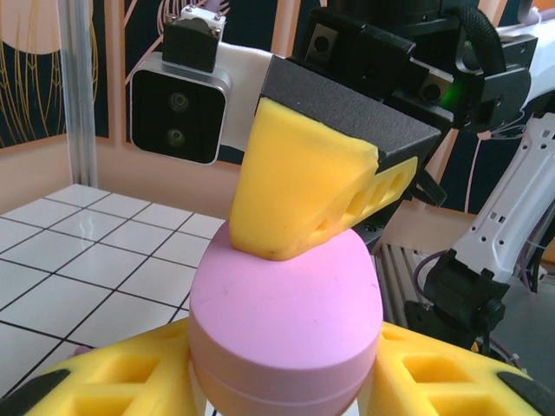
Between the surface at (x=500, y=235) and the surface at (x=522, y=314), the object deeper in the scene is the surface at (x=522, y=314).
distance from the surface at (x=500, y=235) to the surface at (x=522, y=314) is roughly 326 millimeters
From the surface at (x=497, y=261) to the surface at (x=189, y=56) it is 402 millimeters.
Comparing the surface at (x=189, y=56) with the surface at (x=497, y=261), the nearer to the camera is the surface at (x=189, y=56).
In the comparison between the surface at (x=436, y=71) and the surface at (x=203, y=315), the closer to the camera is the surface at (x=203, y=315).
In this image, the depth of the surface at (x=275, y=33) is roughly 661 millimeters.
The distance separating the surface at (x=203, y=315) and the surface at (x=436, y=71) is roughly 116 millimeters.
